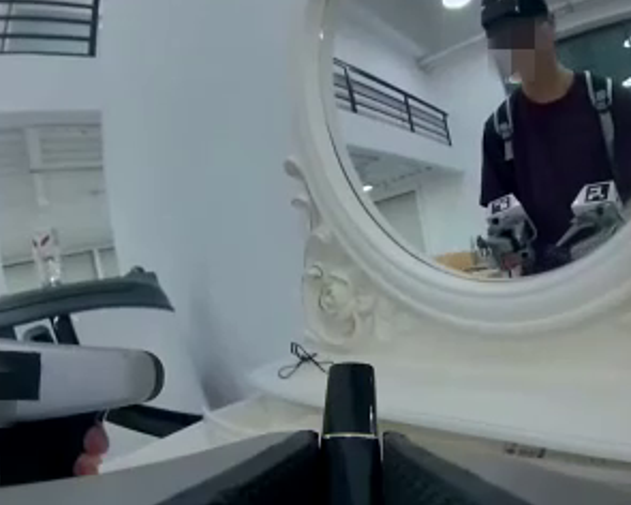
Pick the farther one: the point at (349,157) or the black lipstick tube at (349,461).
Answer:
the point at (349,157)
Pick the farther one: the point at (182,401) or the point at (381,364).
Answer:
the point at (182,401)
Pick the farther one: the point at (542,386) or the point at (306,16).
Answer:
the point at (306,16)
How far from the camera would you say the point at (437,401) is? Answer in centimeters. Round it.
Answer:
about 30 centimeters
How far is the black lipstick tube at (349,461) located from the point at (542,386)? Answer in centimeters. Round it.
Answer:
about 29 centimeters
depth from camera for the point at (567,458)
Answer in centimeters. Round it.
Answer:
about 23 centimeters
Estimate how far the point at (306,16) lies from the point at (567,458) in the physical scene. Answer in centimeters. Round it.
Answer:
about 68 centimeters
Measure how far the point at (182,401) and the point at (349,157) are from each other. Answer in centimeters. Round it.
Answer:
about 67 centimeters
